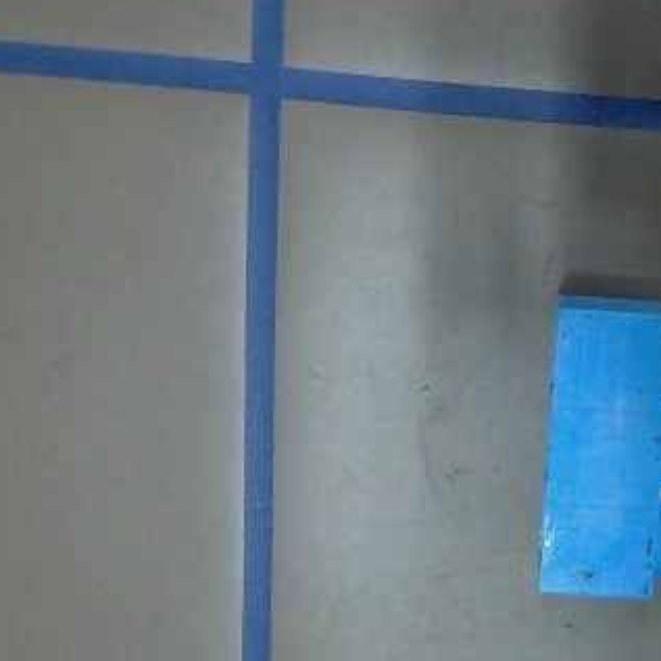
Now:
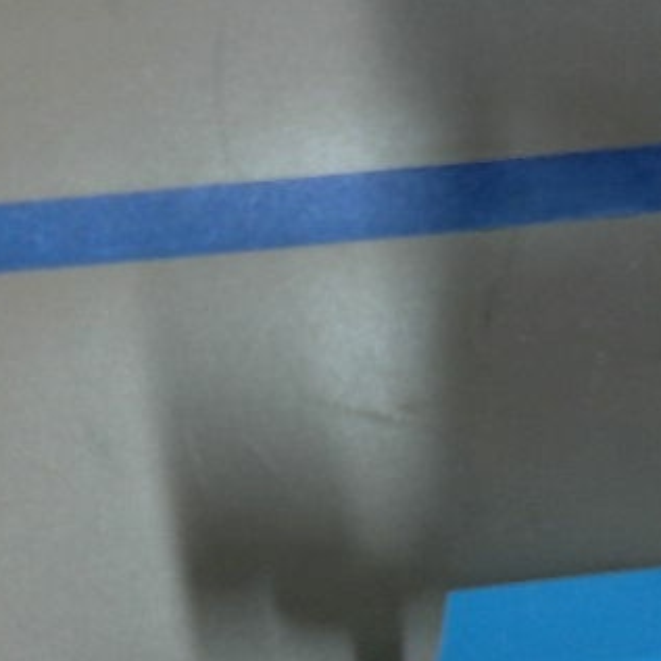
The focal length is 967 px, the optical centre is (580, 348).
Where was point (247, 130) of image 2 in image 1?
[509, 65]
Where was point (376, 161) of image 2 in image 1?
[561, 87]
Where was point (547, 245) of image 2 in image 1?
[631, 139]
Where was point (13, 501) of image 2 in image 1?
[370, 216]
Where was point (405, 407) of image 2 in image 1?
[554, 203]
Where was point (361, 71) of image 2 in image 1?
[564, 47]
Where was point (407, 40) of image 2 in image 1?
[586, 37]
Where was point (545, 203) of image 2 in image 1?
[634, 119]
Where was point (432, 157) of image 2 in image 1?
[586, 90]
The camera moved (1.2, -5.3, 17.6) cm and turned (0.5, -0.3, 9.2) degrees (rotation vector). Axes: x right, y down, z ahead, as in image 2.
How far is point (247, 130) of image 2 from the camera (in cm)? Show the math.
Same point in image 1: (509, 65)
Lens distortion: small
Without the rotation = (509, 65) rotated by (-0.5, 0.3, -9.2) degrees = (471, 89)
Disparity in x = 471 − 247 = 224 px
Pixels from centre = 471 − 580 = -109 px
Depth = (focal length × move right − pixels from centre × move ahead) ÷ disparity = (967 × 1.2 − (-109) × 17.6) ÷ 224 = (1160.4 − (-1918.4)) ÷ 224 = 3078.8 ÷ 224 = 13.7 cm
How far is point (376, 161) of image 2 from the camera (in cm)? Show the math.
Same point in image 1: (561, 87)
Lens distortion: small
Without the rotation = (561, 87) rotated by (-0.5, 0.3, -9.2) degrees = (525, 102)
Disparity in x = 525 − 376 = 149 px
Pixels from centre = 525 − 580 = -55 px
Depth = (focal length × move right − pixels from centre × move ahead) ÷ disparity = (967 × 1.2 − (-55) × 17.6) ÷ 149 = (1160.4 − (-968)) ÷ 149 = 2128.4 ÷ 149 = 14.3 cm
